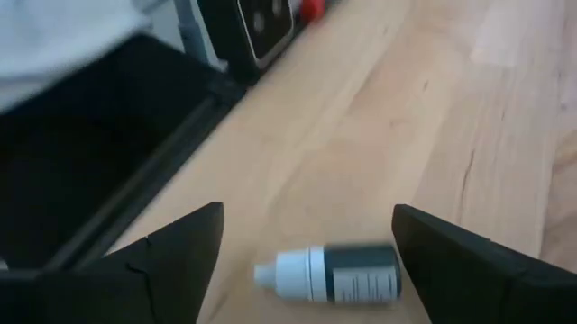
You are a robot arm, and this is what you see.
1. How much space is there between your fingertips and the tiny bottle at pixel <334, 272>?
Around 2.2 cm
